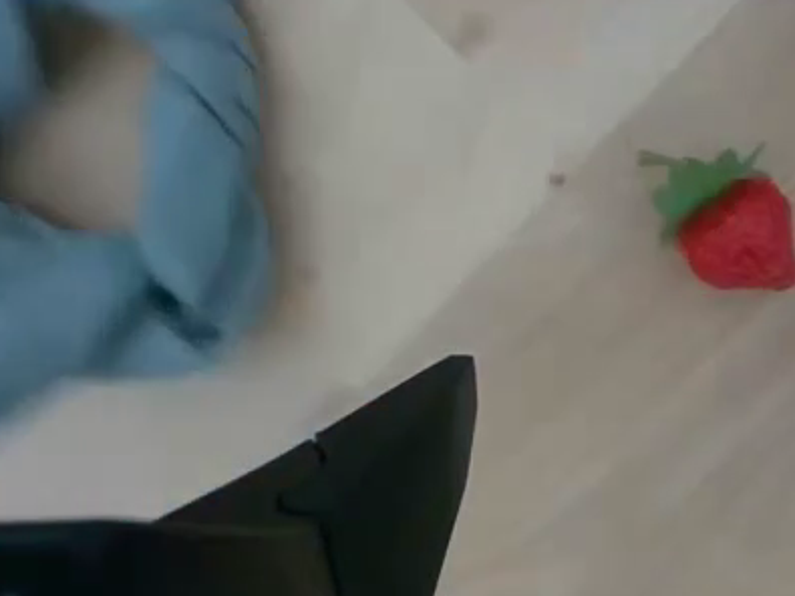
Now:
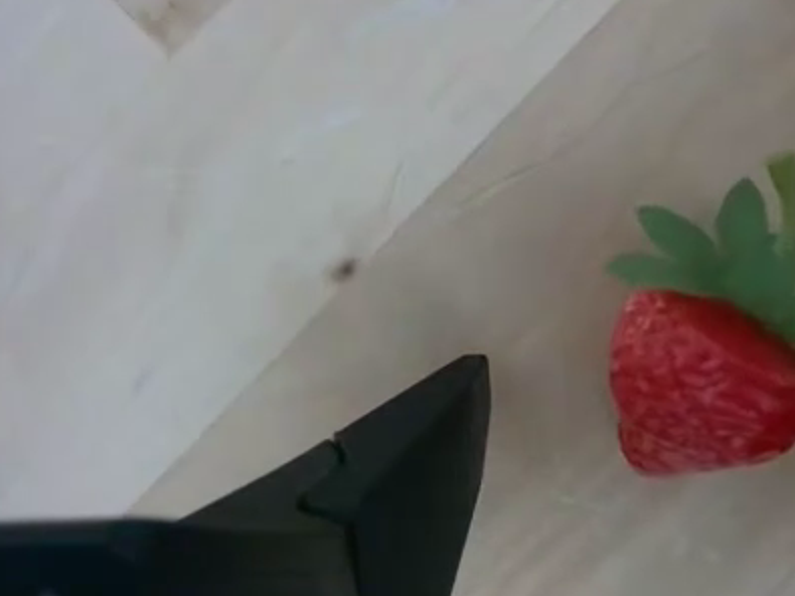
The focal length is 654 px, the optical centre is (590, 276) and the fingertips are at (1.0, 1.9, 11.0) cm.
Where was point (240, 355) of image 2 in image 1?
[497, 225]
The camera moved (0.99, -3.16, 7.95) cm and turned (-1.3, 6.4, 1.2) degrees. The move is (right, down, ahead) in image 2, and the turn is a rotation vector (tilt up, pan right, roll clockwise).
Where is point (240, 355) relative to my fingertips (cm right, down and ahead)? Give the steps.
Same point in image 1: (497, 225)
Lens distortion: small
Corrected for the turn = (497, 225) rotated by (1.3, -6.4, -1.2) degrees = (419, 211)
Disparity in x = 419 − 240 = 179 px
Pixels from centre = 419 − 590 = -171 px
Depth = (focal length × move right − pixels from centre × move ahead) ÷ disparity = (654 × 0.99 − (-171) × 7.95) ÷ 179 = (647.46 − (-1359.45)) ÷ 179 = 2006.91 ÷ 179 = 11.2 cm
Right of the camera = (x − centre x) × depth ÷ focal length = (240 − 590) × 11.2 ÷ 654 = -6.0 cm
Down from the camera = (y − centre y) × depth ÷ focal length = (355 − 276) × 11.2 ÷ 654 = 1.4 cm
Offset = (right, down, depth) − fingertips = (-6.0, 1.4, 11.2) − (1.0, 1.9, 11.0) = (-7.0, -0.5, 0.2) cm
Between the fingers? no
